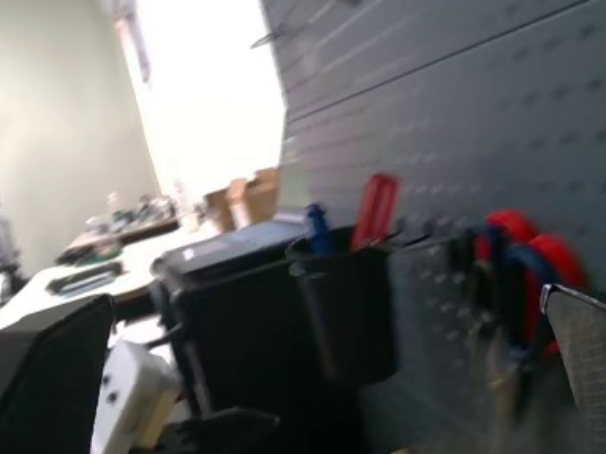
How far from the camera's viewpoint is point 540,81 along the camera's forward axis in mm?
328

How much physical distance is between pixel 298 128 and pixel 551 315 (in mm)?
655

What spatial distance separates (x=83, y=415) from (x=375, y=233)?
17.52 inches

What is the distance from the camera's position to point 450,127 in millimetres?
418

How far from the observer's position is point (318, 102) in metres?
0.66

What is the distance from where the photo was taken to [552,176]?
336mm

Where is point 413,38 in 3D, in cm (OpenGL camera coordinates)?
(7.5, 12.7, -43.3)

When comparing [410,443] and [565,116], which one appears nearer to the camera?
[565,116]

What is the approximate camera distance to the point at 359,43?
0.52 meters

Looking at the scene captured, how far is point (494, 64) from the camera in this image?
35.8 centimetres

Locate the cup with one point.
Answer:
[344,302]

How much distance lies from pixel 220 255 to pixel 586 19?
69.6 cm

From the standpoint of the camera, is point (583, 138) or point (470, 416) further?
point (470, 416)

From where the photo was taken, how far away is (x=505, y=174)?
37.4 centimetres

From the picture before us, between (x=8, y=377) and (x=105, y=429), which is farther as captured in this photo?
(x=105, y=429)

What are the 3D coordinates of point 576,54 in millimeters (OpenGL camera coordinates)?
(128, 80, -299)

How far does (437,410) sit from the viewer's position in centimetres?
58.5

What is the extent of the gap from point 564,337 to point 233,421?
28.1 cm
